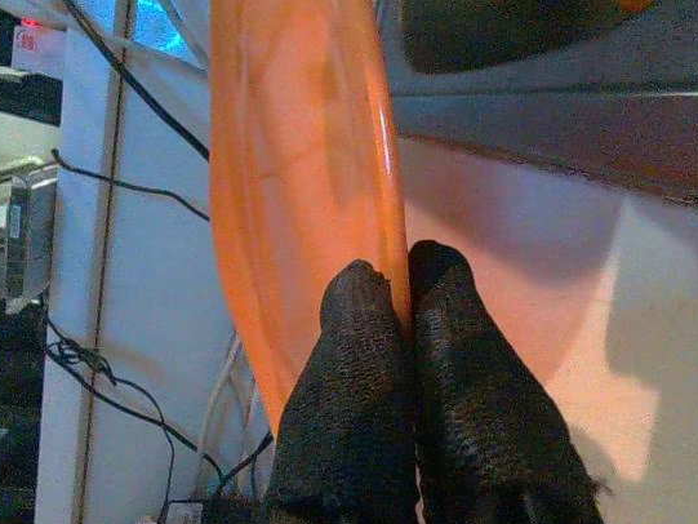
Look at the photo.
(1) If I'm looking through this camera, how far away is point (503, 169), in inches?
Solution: 7.0 in
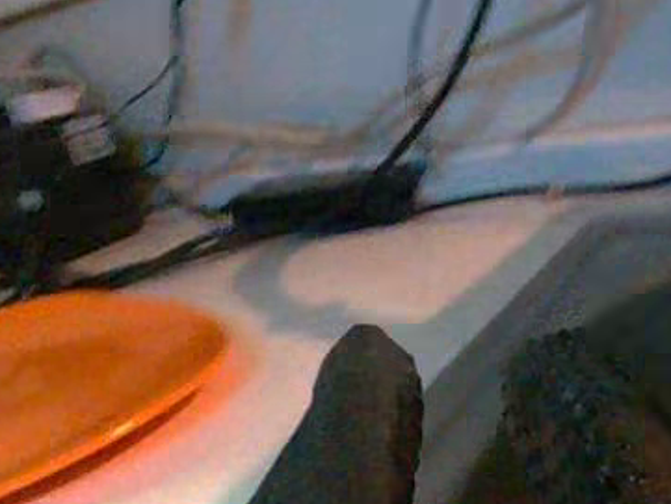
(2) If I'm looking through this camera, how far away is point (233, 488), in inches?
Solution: 9.4 in
